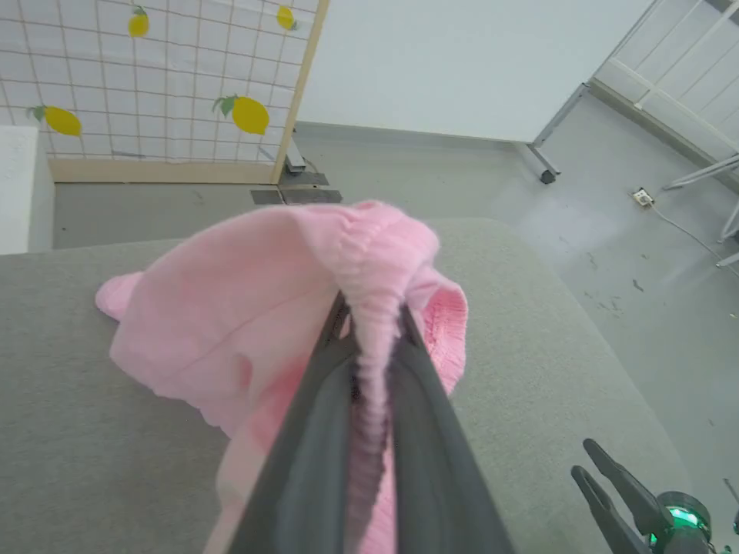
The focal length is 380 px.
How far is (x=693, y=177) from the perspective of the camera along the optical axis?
1840mm

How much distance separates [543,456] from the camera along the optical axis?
384 mm

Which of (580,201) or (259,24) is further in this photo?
(580,201)

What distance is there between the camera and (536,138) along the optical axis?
147.6 centimetres

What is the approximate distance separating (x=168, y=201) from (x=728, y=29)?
2759 mm

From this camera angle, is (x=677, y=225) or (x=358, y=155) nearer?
(x=358, y=155)

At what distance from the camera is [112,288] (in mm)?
288

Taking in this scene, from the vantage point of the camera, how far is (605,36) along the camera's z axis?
1.172m

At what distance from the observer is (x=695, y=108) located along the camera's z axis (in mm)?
2135

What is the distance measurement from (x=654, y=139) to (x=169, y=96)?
274.6cm

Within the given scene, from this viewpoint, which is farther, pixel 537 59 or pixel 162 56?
pixel 537 59

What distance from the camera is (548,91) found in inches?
50.50

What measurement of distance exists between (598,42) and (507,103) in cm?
32.3

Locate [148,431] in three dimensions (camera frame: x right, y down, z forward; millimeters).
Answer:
(-150, 105, 253)

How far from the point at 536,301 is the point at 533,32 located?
91.1cm

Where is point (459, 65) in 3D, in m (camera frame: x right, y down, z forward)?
(0.249, -0.590, 1.043)

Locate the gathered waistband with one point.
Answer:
(375,255)

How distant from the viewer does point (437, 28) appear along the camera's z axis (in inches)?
36.44
